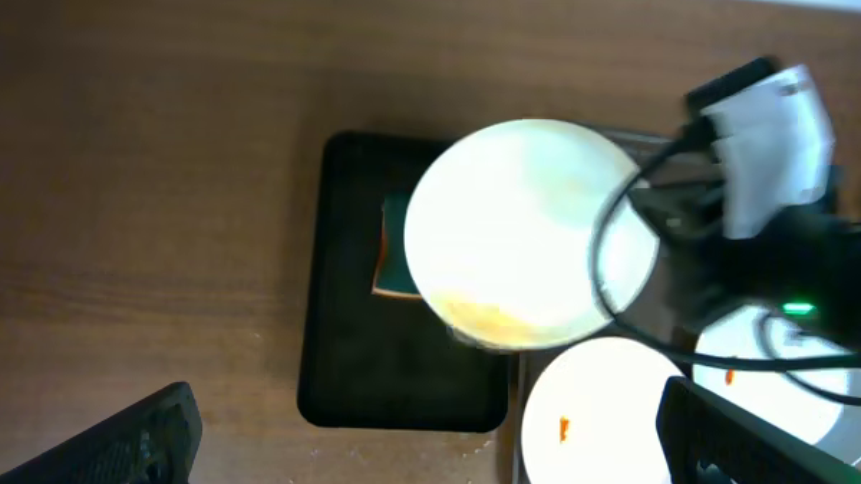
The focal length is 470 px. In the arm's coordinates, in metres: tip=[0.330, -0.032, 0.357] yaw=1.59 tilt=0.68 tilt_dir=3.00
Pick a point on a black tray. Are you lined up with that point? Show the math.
Black tray: pixel (391, 375)
Where the gripper would land, going straight down: (381, 355)
Offset right in the picture ≈ 0.010 m
Offset up in the picture ≈ -0.019 m
Picture right, in the arm's axes = (cos(yaw), sin(yaw)) = (cos(1.59), sin(1.59)) = (-0.019, 1.000)
Picture up, in the arm's axes = (-sin(yaw), cos(yaw)) = (-1.000, -0.019)
Move = offset right * picture right + offset up * picture up = 0.010 * (-0.019, 1.000) + (-0.019) * (-1.000, -0.019) = (0.019, 0.010) m
Target = tip + move = (0.330, -0.032) + (0.019, 0.010) = (0.349, -0.022) m
Distance to move = sqrt(0.019^2 + 0.010^2) = 0.021 m
Lined up (within 0.02 m)? 0.021 >= 0.02, so no
